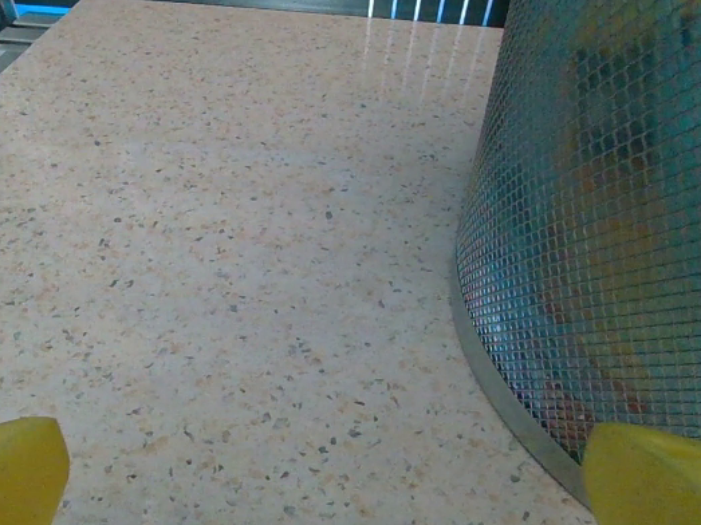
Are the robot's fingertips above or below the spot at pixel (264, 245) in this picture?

The robot's fingertips appear below the spot at pixel (264, 245) in the picture.

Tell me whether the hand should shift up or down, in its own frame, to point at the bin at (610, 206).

It's up in the gripper's frame.

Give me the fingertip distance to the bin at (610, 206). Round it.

About 0.08 m from the bin at (610, 206).

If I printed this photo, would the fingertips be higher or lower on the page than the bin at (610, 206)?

In the photo, the fingertips appear lower than the bin at (610, 206).

